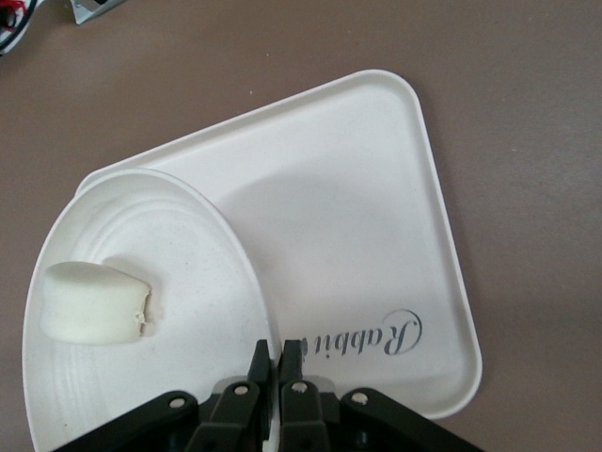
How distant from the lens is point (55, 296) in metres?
0.177

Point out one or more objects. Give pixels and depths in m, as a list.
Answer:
- bun (93, 302): 0.176 m
- tray (375, 189): 0.241 m

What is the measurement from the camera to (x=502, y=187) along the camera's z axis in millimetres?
217

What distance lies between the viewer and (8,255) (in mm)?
371

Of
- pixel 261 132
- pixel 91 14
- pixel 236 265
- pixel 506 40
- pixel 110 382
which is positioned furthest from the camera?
pixel 91 14

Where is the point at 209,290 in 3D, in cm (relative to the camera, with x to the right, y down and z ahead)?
(-4.4, 3.0, 17.2)

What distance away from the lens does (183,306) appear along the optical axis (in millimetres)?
177

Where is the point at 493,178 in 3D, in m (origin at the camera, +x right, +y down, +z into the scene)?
(0.115, -0.030, 0.219)

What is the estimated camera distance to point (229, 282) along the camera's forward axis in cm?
16.7

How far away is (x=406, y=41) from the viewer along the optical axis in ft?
0.798

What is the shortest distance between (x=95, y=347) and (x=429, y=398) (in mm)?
194

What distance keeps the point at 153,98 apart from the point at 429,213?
0.251 m

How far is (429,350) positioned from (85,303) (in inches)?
7.62

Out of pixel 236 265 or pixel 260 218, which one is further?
pixel 260 218

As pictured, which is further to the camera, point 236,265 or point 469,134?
point 469,134

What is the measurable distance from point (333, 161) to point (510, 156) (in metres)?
0.109

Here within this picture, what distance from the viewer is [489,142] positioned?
221 mm

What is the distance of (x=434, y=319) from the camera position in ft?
0.731
